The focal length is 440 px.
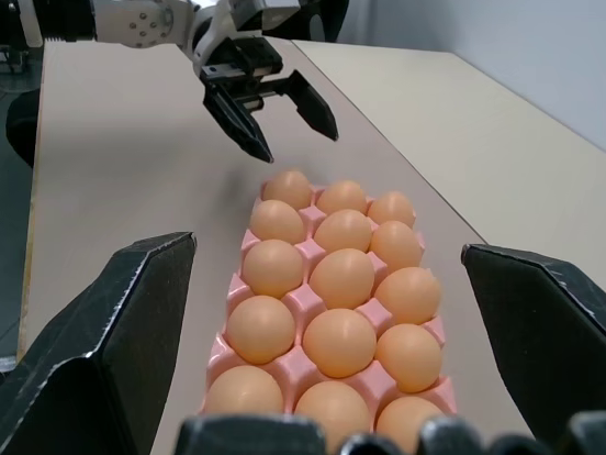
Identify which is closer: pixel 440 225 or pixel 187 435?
pixel 187 435

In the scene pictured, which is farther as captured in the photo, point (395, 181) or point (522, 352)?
point (395, 181)

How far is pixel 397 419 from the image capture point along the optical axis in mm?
218

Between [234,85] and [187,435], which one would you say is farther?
[234,85]

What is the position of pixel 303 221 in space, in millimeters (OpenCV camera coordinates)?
(1, -5, 338)

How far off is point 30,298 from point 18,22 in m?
0.204

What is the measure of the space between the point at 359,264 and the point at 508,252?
0.195m

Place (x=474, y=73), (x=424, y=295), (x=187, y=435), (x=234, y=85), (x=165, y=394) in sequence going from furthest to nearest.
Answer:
(x=474, y=73) > (x=234, y=85) > (x=424, y=295) > (x=165, y=394) > (x=187, y=435)

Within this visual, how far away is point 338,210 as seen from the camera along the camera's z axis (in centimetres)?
34.8

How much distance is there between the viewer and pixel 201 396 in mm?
248

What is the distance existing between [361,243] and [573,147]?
0.506 metres

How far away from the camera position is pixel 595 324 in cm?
6.3

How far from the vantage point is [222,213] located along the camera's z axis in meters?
0.369

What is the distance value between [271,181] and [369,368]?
187 mm

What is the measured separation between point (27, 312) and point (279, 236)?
165 millimetres

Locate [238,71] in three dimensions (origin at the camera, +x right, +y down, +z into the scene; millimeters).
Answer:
(-50, -121, 333)

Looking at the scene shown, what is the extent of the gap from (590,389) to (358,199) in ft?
0.963

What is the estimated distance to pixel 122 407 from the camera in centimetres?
6.2

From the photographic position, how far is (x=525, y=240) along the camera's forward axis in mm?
423

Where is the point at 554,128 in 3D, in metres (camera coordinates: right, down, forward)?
(0.409, -0.162, 0.695)

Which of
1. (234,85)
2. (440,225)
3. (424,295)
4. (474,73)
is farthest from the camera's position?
(474,73)

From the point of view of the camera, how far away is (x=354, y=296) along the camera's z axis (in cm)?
27.6

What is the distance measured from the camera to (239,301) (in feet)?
0.874
